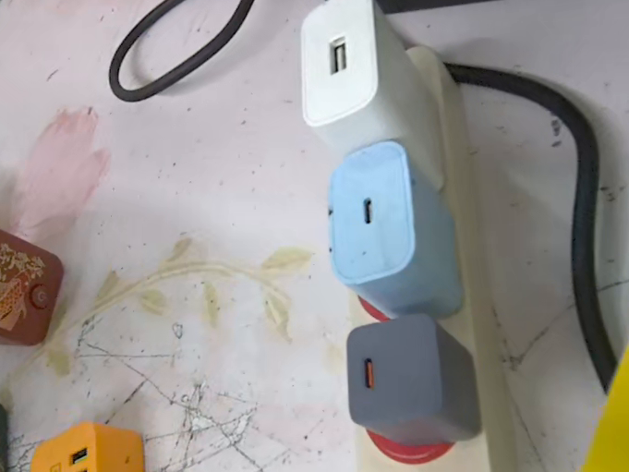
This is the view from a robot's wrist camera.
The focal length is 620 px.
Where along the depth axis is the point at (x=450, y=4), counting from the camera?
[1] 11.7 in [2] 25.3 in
[1]
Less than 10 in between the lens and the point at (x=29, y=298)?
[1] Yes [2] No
[2]
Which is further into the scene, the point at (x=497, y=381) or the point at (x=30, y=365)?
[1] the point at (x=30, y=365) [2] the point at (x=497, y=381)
[1]
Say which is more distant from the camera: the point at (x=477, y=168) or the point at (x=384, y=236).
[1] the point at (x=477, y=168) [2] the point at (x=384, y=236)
[1]
